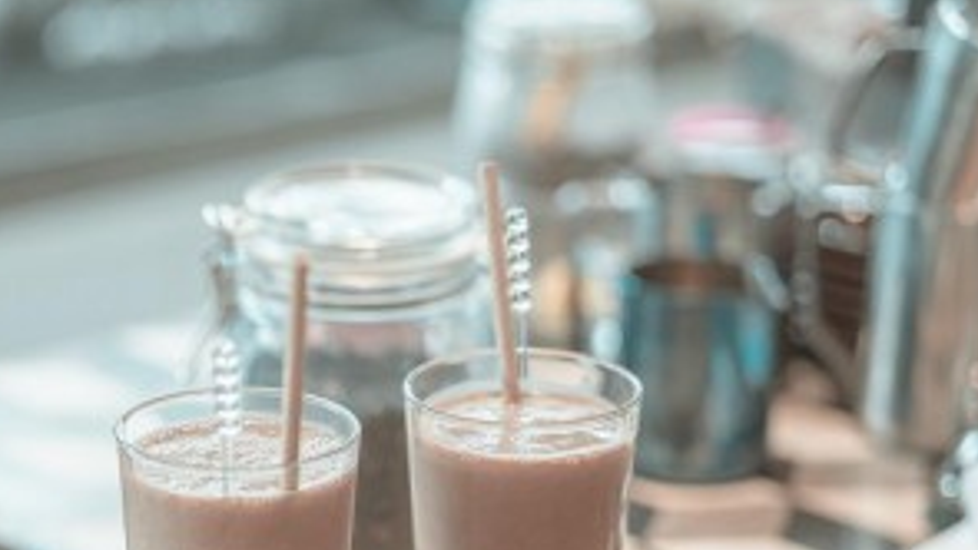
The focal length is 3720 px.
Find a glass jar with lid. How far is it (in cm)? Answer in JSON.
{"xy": [356, 316], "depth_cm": 145.0}
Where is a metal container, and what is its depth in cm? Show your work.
Pixel: (701, 369)
Opposite edges: (691, 260), (707, 482)
Span in the image = sqrt((707 - 691)^2 + (482 - 260)^2) = 223 px
Real span: about 9.4 cm
Distance = focal length * real span / span in the image = 3720 * 9.4 / 223 = 156.8 cm
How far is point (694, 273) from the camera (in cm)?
159.1
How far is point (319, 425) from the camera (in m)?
1.30
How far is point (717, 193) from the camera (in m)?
1.65
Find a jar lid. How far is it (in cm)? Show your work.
Pixel: (359, 230)
Opposite edges: (210, 220), (482, 240)
Span in the image = sqrt((482 - 210)^2 + (240 - 220)^2) = 273 px
Real span: about 10.7 cm
Distance = focal length * real span / span in the image = 3720 * 10.7 / 273 = 145.8 cm
